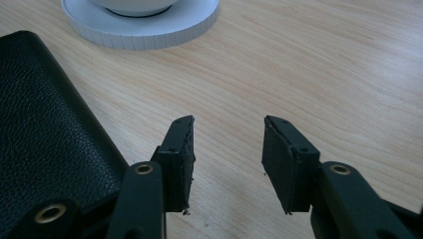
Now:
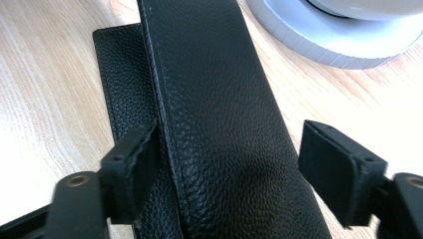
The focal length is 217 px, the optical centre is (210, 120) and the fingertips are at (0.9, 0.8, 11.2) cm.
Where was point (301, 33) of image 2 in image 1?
[117, 33]
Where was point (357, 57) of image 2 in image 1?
[169, 32]
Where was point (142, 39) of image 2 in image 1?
out of view
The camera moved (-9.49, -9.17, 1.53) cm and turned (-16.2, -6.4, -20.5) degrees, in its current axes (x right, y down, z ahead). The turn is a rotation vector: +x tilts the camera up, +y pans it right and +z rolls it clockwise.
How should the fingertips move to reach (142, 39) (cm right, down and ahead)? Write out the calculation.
In image 1: out of view, so can't triangulate
Depth by eye ≈ 13.3 cm
Right of the camera = (x − centre x) × depth / focal length = (142 − 210) × 13.3 / 217 = -4.2 cm
Down from the camera = (y − centre y) × depth / focal length = (39 − 120) × 13.3 / 217 = -5.0 cm
Offset = (right, down, depth) − fingertips = (-4.2, -5.0, 13.3) − (0.9, 0.8, 11.2) = (-5.1, -5.8, 2.1) cm
Would closing now pinch that exact spot? no
